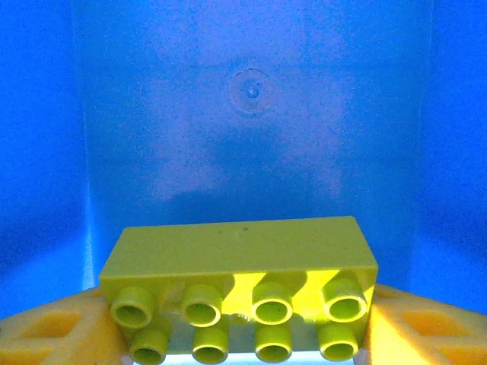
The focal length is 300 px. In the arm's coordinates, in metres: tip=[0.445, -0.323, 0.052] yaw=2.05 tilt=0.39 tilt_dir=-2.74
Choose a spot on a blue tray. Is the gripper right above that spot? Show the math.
Blue tray: at (251, 137)
Spot straight below the gripper: (241, 296)
Gap right in the image ≈ 0.005 m
Gap up in the image ≈ 0.050 m
Image right, in the arm's axes = (cos(yaw), sin(yaw)) = (cos(2.05), sin(2.05)) = (-0.461, 0.887)
Image up, in the arm's axes = (-sin(yaw), cos(yaw)) = (-0.887, -0.461)
Move = gap right × image right + gap up × image up = 0.005 × (-0.461, 0.887) + 0.050 × (-0.887, -0.461) = (-0.047, -0.019) m
Target = tip + move = (0.445, -0.323) + (-0.047, -0.019) = (0.398, -0.342) m
Length of the move = √((-0.047)² + (-0.019)²) = 0.051 m
Lined up (within 0.02 m)? 0.051 ≥ 0.02, so no
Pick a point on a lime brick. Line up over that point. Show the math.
Lime brick: at (240, 251)
Spot straight below the gripper: (241, 296)
Gap right in the image ≈ -0.001 m
Gap up in the image ≈ 0.019 m
Image right, in the arm's axes = (cos(yaw), sin(yaw)) = (cos(2.05), sin(2.05)) = (-0.461, 0.887)
Image up, in the arm's axes = (-sin(yaw), cos(yaw)) = (-0.887, -0.461)
Move = gap right × image right + gap up × image up = -0.001 × (-0.461, 0.887) + 0.019 × (-0.887, -0.461) = (-0.016, -0.010) m
Target = tip + move = (0.445, -0.323) + (-0.016, -0.010) = (0.429, -0.333) m
Length of the move = √((-0.016)² + (-0.010)²) = 0.019 m
Lined up before moving (within 0.02 m)? 0.019 < 0.02, so yes
